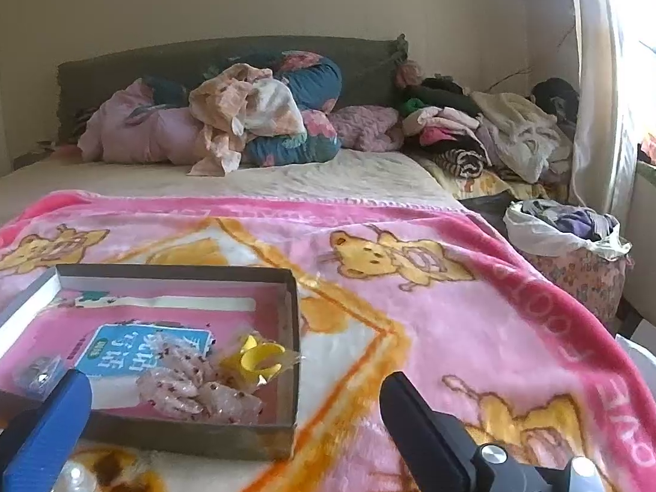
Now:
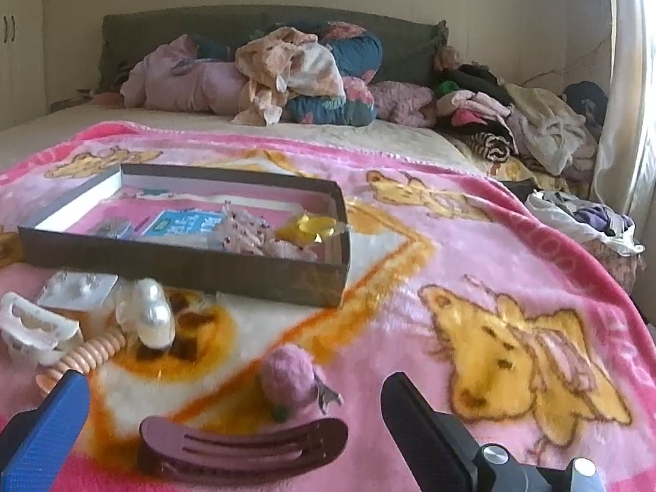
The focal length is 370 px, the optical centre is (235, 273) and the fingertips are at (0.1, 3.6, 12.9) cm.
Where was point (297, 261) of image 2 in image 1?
[234, 422]
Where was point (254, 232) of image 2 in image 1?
[189, 373]
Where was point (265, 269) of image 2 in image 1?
[200, 434]
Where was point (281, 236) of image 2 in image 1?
[223, 372]
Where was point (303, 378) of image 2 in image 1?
out of view
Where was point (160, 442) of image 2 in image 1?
out of view
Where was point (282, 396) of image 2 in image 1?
out of view
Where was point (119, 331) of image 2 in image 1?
out of view
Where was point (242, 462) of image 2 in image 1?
out of view
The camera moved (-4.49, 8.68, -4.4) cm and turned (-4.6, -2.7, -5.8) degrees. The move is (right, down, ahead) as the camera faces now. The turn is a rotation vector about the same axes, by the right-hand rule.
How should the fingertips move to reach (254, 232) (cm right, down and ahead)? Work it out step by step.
Same point in image 1: (189, 373)
Lens distortion: small
Corrected for the turn = (189, 373) rotated by (4.6, 2.7, 5.8) degrees = (199, 337)
Shift in y = 337 - 232 = 105 px
Pixels from centre = 337 - 273 = 64 px
Depth = (focal length × move down - pixels from centre × move ahead) / shift = (370 × 8.68 - 64 × (-4.4)) / 105 = (3211.6 - (-281.6)) / 105 = 3493.2 / 105 = 33.3 cm
Right of the camera = (x - centre x) × depth / focal length = (254 - 235) × 33.3 / 370 = 1.7 cm
Down from the camera = (y - centre y) × depth / focal length = (232 - 273) × 33.3 / 370 = -3.7 cm
Offset = (right, down, depth) - fingertips = (1.7, -3.7, 33.3) - (0.1, 3.6, 12.9) = (1.6, -7.3, 20.4) cm
Between the fingers? no
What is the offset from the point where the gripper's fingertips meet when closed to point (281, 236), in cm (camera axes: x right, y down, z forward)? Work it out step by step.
Same point in image 1: (223, 372)
Lens distortion: small
Corrected for the turn = (223, 372) rotated by (4.6, 2.7, 5.8) degrees = (232, 340)
Shift in y = 340 - 236 = 104 px
Pixels from centre = 340 - 273 = 67 px
Depth = (focal length × move down - pixels from centre × move ahead) / shift = (370 × 8.68 - 67 × (-4.4)) / 104 = (3211.6 - (-294.8)) / 104 = 3506.4 / 104 = 33.7 cm
Right of the camera = (x - centre x) × depth / focal length = (281 - 235) × 33.7 / 370 = 4.2 cm
Down from the camera = (y - centre y) × depth / focal length = (236 - 273) × 33.7 / 370 = -3.4 cm
Offset = (right, down, depth) - fingertips = (4.2, -3.4, 33.7) - (0.1, 3.6, 12.9) = (4.1, -7.0, 20.8) cm
Between the fingers? no
